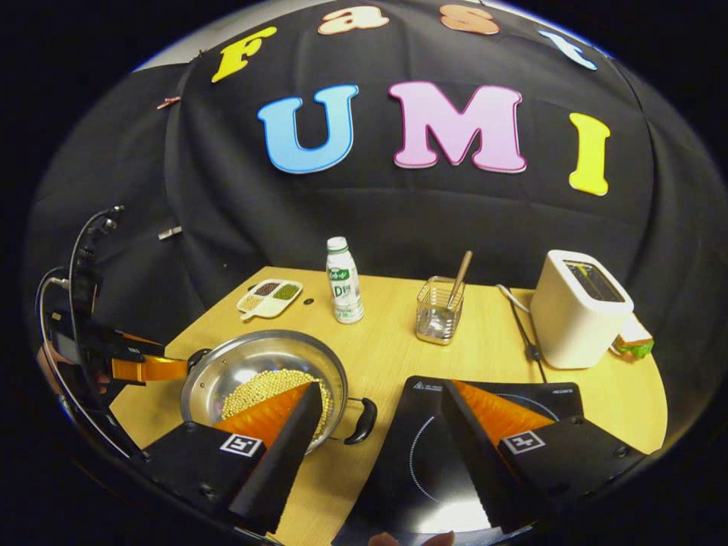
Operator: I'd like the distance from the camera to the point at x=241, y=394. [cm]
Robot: 30.9 centimeters
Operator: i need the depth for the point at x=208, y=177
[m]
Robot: 0.668 meters
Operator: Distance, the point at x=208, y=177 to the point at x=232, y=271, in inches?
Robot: 16.3 inches
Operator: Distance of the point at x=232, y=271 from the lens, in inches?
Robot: 33.1 inches
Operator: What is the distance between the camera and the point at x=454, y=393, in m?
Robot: 0.118 meters
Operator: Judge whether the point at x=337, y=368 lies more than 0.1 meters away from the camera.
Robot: yes
